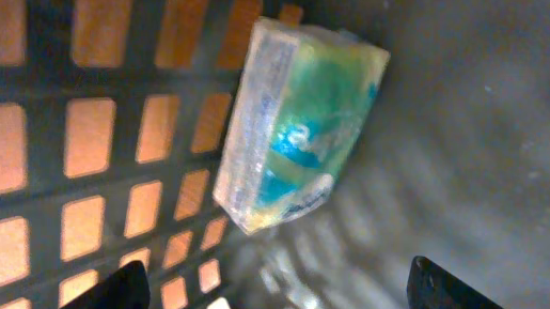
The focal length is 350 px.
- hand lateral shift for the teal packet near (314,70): 11mm right
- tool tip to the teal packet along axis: 35mm
